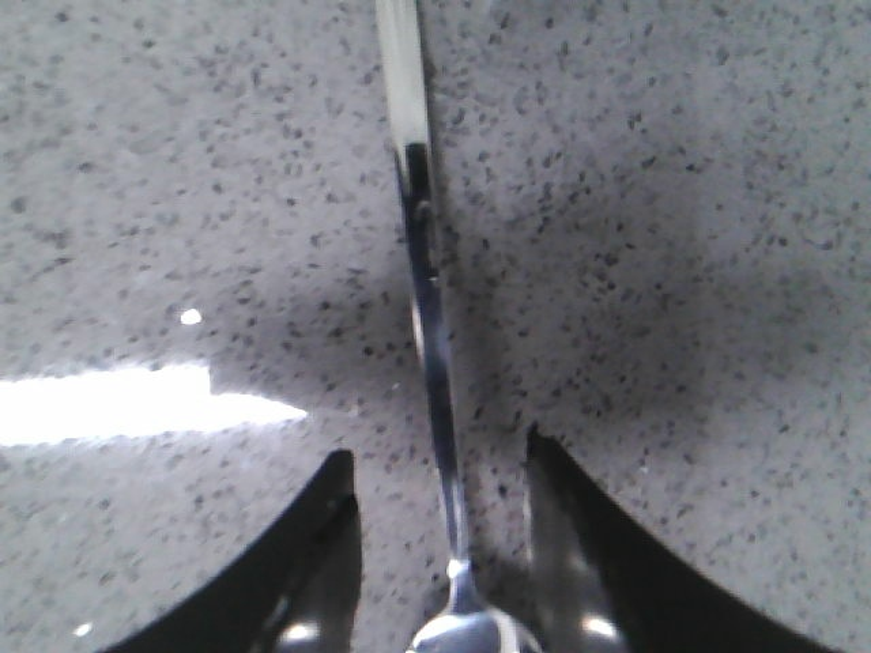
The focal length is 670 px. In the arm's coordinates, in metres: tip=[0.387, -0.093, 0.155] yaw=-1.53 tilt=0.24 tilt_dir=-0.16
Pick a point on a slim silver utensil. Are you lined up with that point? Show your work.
Slim silver utensil: pixel (470, 626)
Going straight down, the gripper lands at: (436, 420)
Error right in the image ≈ 0.007 m
Error up in the image ≈ -0.052 m
Image right, in the arm's axes = (cos(yaw), sin(yaw)) = (cos(-1.53), sin(-1.53)) = (0.041, -0.999)
Image up, in the arm's axes = (-sin(yaw), cos(yaw)) = (0.999, 0.041)
Move = error right * image right + error up * image up = 0.007 * (0.041, -0.999) + (-0.052) * (0.999, 0.041) = (-0.052, -0.009) m
New position = tip + move = (0.387, -0.093) + (-0.052, -0.009) = (0.335, -0.102) m
Distance to move = sqrt((-0.052)^2 + (-0.009)^2) = 0.053 m
Lined up (within 0.02 m)? 0.053 >= 0.02, so no
